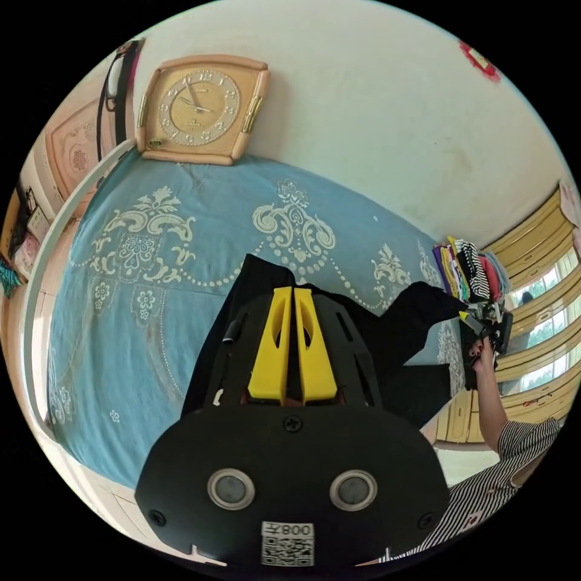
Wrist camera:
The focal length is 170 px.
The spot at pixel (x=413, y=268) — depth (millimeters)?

553 millimeters

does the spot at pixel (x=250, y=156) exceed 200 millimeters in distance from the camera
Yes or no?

yes

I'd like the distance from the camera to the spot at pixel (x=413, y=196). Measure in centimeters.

56.8 centimeters

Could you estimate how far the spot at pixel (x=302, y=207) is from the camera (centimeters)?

41.2 centimeters

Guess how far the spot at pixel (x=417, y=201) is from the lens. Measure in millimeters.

590 millimeters

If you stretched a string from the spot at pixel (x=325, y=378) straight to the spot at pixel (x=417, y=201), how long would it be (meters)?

0.899 meters

